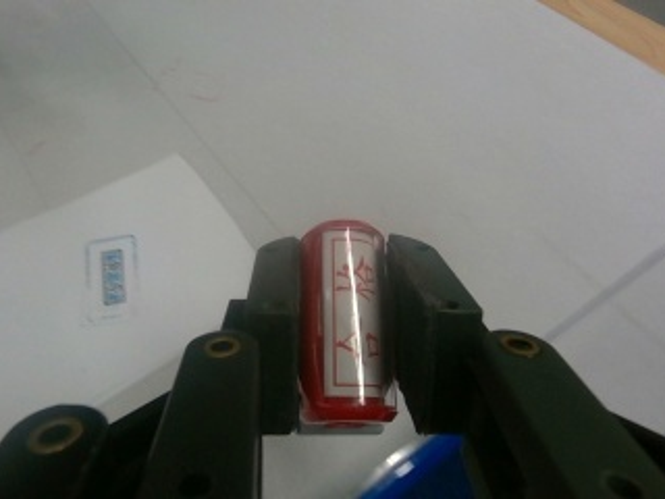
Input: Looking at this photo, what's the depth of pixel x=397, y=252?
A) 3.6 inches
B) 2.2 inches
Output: A
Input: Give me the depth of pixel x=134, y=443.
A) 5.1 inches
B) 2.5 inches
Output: B
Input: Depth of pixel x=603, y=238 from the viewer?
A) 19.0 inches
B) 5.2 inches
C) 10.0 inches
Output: C
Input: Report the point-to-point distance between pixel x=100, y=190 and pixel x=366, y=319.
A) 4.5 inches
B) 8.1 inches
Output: B
